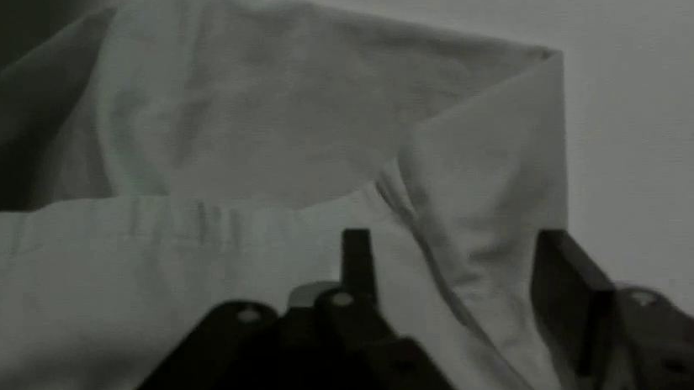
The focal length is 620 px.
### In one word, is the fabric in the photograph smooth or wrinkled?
Wrinkled.

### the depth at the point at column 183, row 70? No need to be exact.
In this image, the depth of the point at column 183, row 70 is roughly 8 in.

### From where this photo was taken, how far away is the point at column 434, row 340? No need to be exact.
The scene depth at the point at column 434, row 340 is 6 in.

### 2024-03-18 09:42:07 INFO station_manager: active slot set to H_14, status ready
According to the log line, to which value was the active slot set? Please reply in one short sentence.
The active slot was set to H_14.

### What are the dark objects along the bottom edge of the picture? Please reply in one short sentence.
They are the black jaws of a gripper.

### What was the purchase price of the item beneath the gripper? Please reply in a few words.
The photo cannot show that.

